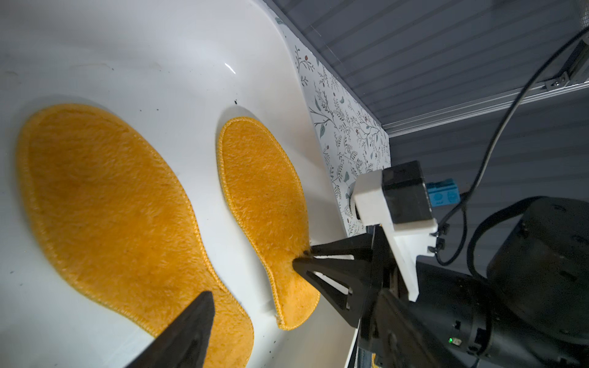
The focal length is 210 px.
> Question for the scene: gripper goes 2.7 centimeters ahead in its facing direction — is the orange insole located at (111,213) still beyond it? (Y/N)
Y
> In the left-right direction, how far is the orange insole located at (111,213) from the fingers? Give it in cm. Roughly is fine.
12 centimeters to the left
